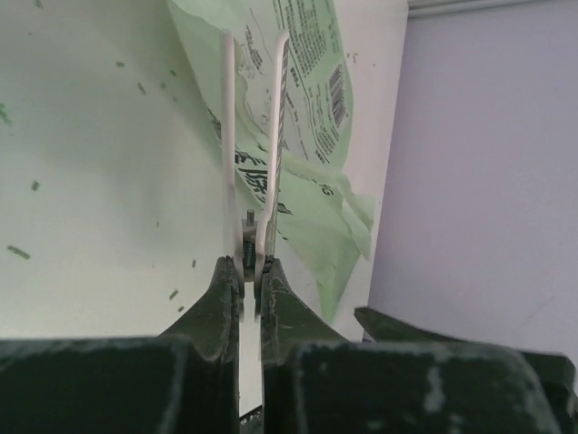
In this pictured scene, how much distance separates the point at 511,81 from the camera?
2.557 feet

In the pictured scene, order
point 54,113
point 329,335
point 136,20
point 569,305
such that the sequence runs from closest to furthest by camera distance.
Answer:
point 329,335 → point 54,113 → point 136,20 → point 569,305

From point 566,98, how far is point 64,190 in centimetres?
84.8

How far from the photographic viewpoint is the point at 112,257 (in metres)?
0.20

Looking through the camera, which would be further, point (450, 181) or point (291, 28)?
point (450, 181)

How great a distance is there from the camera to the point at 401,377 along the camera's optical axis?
32mm

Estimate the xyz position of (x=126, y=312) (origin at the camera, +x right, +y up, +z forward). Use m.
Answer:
(-0.094, -0.055, 0.218)

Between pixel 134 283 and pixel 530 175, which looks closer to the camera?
pixel 134 283

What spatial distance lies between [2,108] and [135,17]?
9.0 centimetres

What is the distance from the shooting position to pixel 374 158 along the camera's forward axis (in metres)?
0.70

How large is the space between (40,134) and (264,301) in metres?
0.13

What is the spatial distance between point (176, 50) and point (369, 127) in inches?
18.25

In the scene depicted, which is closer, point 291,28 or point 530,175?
point 291,28

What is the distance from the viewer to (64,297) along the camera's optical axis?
18.1 cm

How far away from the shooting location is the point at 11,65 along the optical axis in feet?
0.49

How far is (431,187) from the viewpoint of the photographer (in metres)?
0.81

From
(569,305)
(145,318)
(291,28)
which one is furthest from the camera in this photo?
(569,305)

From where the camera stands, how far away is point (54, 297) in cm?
17.5

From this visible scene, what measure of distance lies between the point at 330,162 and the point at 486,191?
1.643 feet

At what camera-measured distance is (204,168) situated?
10.59 inches

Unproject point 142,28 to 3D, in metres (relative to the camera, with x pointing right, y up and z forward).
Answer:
(-0.080, 0.103, 0.206)

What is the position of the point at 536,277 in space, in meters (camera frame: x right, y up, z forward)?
(0.436, -0.106, 0.723)
